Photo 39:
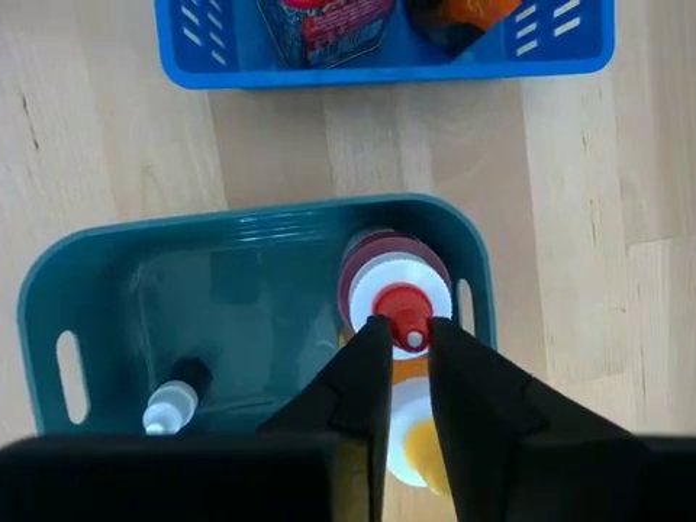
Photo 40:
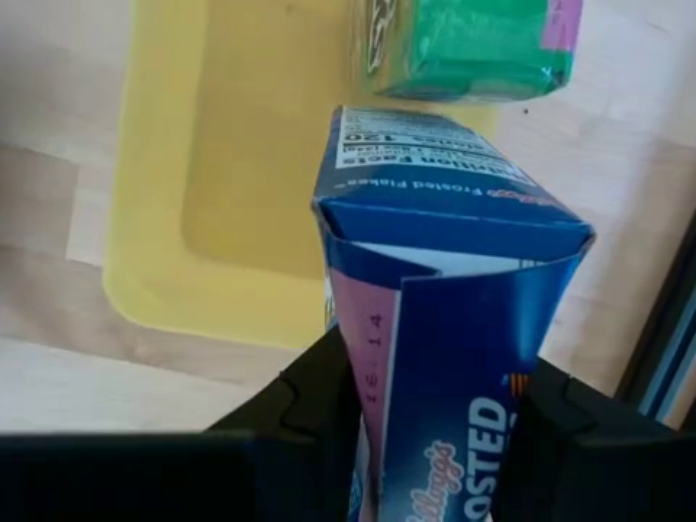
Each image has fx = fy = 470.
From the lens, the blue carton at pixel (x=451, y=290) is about 6.3 centimetres away.
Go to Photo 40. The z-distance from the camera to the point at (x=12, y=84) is 21.3 centimetres.
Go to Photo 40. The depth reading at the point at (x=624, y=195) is 24.7 centimetres.
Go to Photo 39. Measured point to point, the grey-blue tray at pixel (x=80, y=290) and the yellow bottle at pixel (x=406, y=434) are 13.1 centimetres apart.
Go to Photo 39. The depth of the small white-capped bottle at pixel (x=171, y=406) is 17.8 centimetres.
